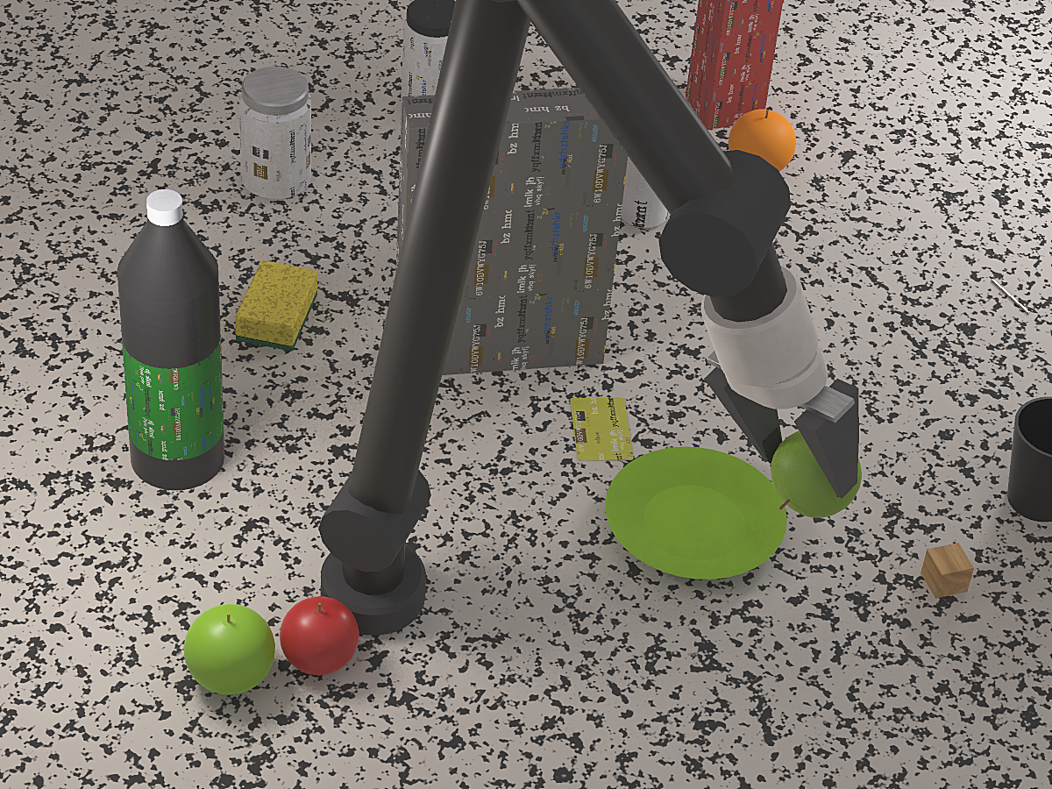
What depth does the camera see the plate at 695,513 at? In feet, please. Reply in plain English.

About 7.3 ft from the camera.

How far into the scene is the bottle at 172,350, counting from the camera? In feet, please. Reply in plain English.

The bottle at 172,350 sits about 6.9 ft away.

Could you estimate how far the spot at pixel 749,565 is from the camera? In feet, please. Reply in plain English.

Its depth is about 7.1 ft.

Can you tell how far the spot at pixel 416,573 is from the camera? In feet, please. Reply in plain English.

I'd estimate 6.9 ft.

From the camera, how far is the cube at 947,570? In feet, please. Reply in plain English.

7.1 ft or so.

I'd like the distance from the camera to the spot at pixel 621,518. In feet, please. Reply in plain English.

About 7.3 ft from the camera.

